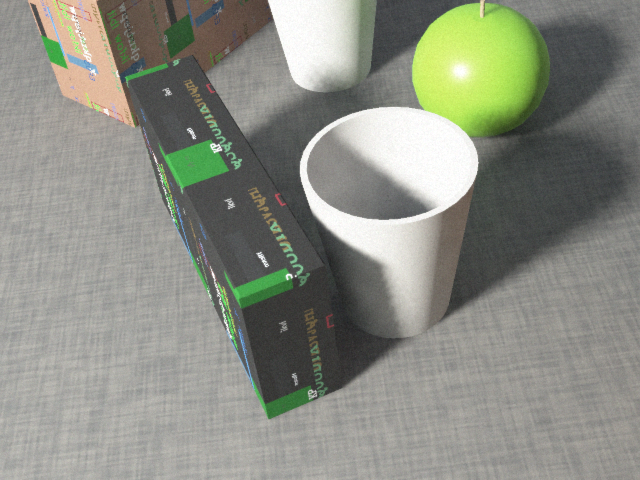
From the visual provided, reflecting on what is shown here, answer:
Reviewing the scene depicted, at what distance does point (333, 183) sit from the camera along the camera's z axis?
436 millimetres

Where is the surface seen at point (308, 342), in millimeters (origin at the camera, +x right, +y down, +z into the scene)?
(-5, 44, 395)

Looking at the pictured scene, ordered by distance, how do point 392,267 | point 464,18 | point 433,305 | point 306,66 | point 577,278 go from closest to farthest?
point 392,267, point 433,305, point 577,278, point 464,18, point 306,66

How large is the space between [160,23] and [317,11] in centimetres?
10.1

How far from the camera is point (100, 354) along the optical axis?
1.502 feet

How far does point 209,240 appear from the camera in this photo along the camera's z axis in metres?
0.383

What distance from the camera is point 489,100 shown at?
0.499 metres

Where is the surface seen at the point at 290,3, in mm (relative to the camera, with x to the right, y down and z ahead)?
(-17, -140, 539)

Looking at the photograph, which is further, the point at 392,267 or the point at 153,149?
the point at 153,149

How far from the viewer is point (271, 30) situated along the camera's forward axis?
648 mm

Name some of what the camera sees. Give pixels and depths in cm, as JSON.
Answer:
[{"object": "cup", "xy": [391, 183], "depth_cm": 45.1}]

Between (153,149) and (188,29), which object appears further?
(188,29)

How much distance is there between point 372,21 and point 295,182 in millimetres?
119

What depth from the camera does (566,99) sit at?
22.14 inches

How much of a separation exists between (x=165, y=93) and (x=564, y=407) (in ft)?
0.801

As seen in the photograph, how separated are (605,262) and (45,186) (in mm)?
327

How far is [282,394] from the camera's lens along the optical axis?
412 millimetres

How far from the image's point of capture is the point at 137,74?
472 mm
